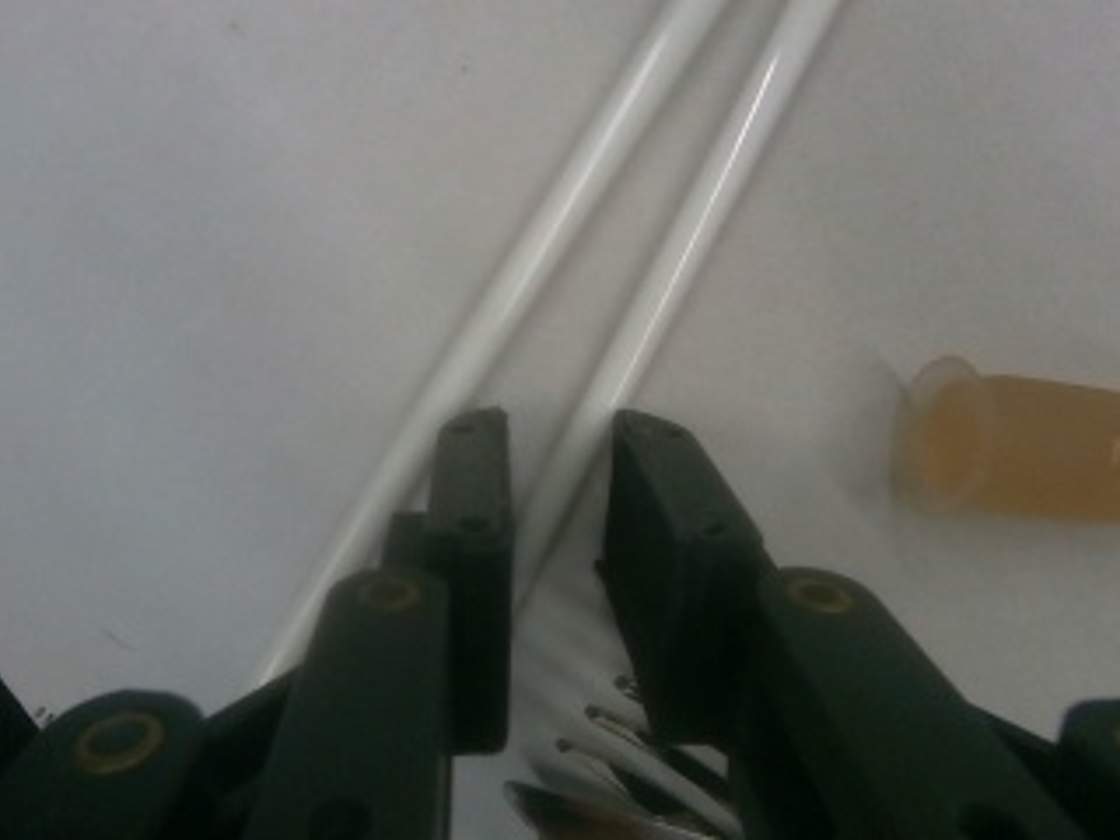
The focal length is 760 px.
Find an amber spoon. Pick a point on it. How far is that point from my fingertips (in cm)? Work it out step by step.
Where the fingertips would meet: pixel (549, 465), depth ~ 11.2 cm
Amber spoon: pixel (1079, 460), depth ~ 9.2 cm
Forward = object depth - fingertip depth = 9.2 - 11.2 = -2.0 cm
Right of the fingertips ~ 6.3 cm
Down from the fingertips ~ -0.2 cm
Total distance = sqrt(forward**2 + right**2 + down**2) = sqrt((-2.0)**2 + 6.3**2 + (-0.2)**2) = 6.6 cm
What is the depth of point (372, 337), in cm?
11.2
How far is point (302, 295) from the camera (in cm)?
11.3
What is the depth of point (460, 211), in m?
0.111
